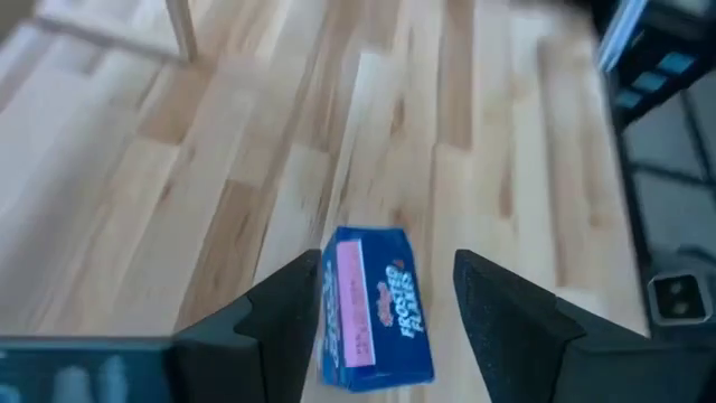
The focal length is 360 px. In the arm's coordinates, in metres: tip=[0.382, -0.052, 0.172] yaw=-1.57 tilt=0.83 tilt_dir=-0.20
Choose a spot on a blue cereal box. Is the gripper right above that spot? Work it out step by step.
Blue cereal box: at (376, 357)
Going straight down, the gripper lands at: (355, 305)
Offset right in the picture ≈ 0.009 m
Offset up in the picture ≈ -0.021 m
Picture right, in the arm's axes = (cos(yaw), sin(yaw)) = (cos(-1.57), sin(-1.57)) = (0.001, -1.000)
Picture up, in the arm's axes = (-sin(yaw), cos(yaw)) = (1.000, 0.001)
Move = offset right × picture right + offset up × picture up = 0.009 × (0.001, -1.000) + (-0.021) × (1.000, 0.001) = (-0.021, -0.009) m
New position = tip + move = (0.382, -0.052) + (-0.021, -0.009) = (0.361, -0.061) m
Distance to move = √((-0.021)² + (-0.009)²) = 0.023 m
Lined up (within 0.02 m)? 0.023 ≥ 0.02, so no
